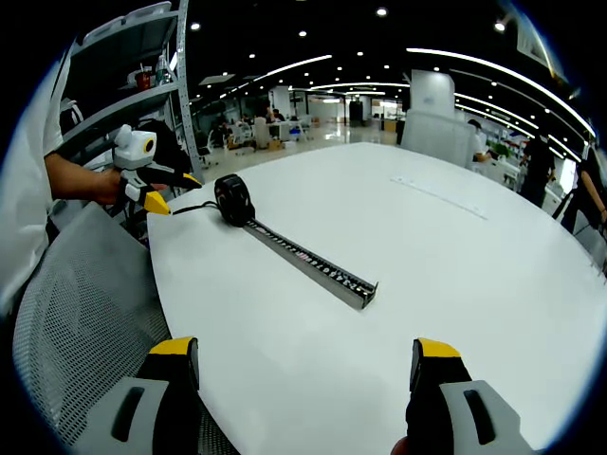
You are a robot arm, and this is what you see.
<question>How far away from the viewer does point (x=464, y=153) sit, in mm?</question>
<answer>767 millimeters</answer>
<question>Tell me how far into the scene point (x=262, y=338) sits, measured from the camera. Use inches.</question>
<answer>6.7 inches</answer>
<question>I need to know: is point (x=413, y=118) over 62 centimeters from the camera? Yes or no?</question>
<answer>Yes</answer>
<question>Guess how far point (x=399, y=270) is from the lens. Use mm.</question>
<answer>234 millimeters</answer>
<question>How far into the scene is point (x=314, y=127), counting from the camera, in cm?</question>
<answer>505.6 centimeters</answer>
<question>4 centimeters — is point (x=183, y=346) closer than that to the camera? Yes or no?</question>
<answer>No</answer>
